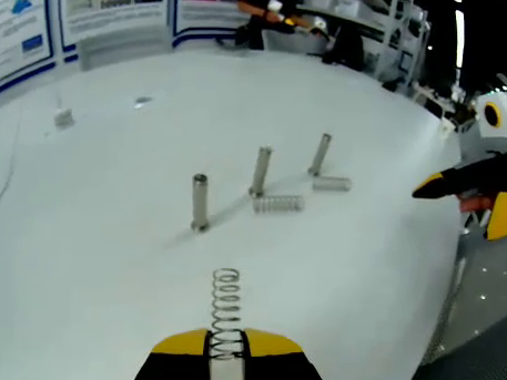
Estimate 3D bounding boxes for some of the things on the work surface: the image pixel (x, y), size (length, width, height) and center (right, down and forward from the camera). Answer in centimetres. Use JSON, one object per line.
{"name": "metal pin", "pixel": [200, 224], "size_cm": [1.3, 0.8, 5.7], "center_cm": [-4.5, 1.4, 19.1]}

